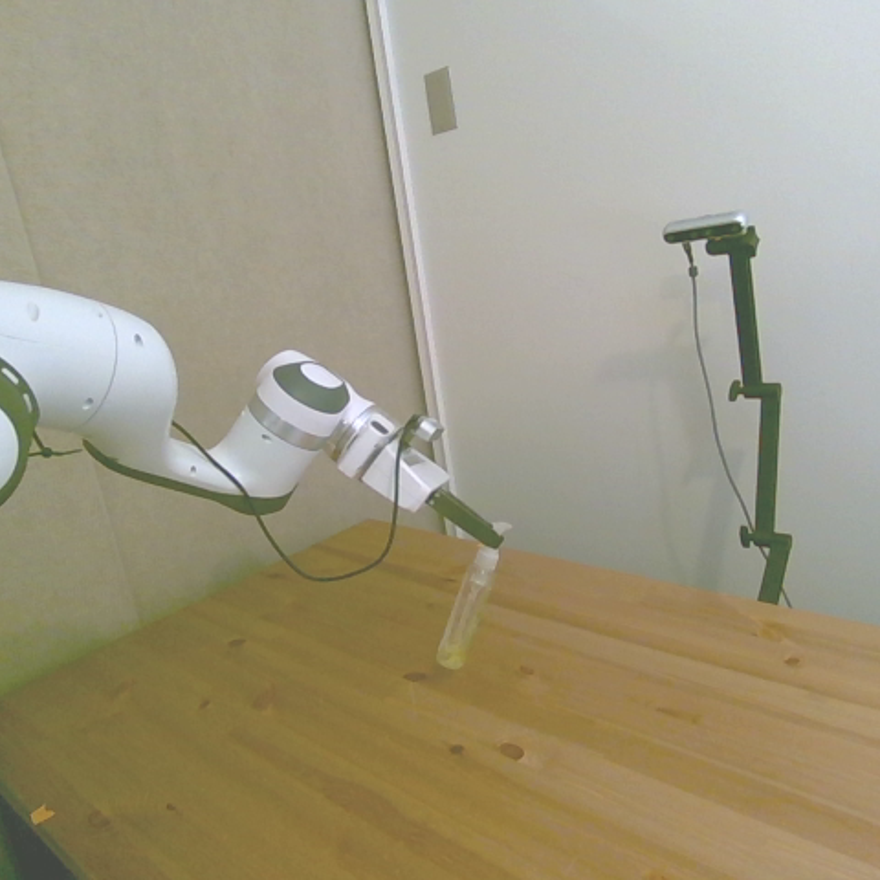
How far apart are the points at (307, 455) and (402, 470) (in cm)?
10.6
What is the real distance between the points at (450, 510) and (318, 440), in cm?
18.1
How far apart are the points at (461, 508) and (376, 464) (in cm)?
12.7
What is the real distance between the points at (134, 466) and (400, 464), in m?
0.26
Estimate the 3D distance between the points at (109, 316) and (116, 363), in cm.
4.1
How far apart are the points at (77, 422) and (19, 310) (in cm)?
9.8
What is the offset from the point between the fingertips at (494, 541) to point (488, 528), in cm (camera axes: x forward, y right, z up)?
-1.0, -0.7, 1.7
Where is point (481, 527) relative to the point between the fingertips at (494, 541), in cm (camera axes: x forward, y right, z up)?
-1.1, -1.6, 1.9
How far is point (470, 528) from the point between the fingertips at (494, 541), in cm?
3.6
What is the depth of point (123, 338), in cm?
57.7
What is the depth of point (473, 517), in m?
0.88
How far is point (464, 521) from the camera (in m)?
0.88
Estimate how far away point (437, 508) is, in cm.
87.0
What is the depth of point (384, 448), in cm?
80.9
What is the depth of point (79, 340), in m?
0.54
